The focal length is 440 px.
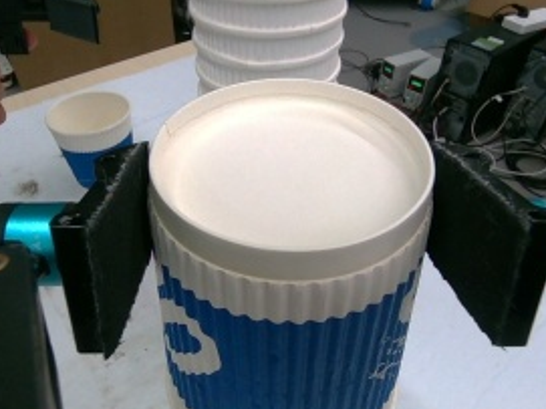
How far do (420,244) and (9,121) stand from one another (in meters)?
0.611

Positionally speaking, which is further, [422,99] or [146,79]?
[422,99]

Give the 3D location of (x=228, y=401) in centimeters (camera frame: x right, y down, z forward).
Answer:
(-1.0, 4.4, 9.7)

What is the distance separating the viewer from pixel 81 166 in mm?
411

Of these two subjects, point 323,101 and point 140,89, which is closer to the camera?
point 323,101

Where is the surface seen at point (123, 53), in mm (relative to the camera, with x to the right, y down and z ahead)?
(-708, -717, 2027)

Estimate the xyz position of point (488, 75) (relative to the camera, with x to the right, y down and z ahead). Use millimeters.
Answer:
(702, -422, 1451)

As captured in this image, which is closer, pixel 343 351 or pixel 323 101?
pixel 343 351

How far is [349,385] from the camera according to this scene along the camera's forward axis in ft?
0.307

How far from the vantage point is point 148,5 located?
197.3cm

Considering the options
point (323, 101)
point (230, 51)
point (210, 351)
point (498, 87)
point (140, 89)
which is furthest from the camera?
point (498, 87)

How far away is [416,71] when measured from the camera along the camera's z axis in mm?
1730

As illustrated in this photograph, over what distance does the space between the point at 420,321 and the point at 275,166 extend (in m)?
0.306

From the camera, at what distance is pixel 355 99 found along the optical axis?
11.0cm

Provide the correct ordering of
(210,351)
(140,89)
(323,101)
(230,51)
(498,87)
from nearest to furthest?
(210,351) < (323,101) < (230,51) < (140,89) < (498,87)

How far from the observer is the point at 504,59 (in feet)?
4.766

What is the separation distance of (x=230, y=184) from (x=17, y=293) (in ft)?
0.144

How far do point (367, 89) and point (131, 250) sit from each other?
1.961 m

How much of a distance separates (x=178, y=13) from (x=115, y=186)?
237.8cm

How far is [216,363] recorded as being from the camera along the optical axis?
9.2cm

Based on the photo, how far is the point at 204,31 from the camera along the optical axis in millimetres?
204

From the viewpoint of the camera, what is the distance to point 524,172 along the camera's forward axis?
5.011 feet

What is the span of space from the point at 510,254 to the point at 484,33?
1.696 m
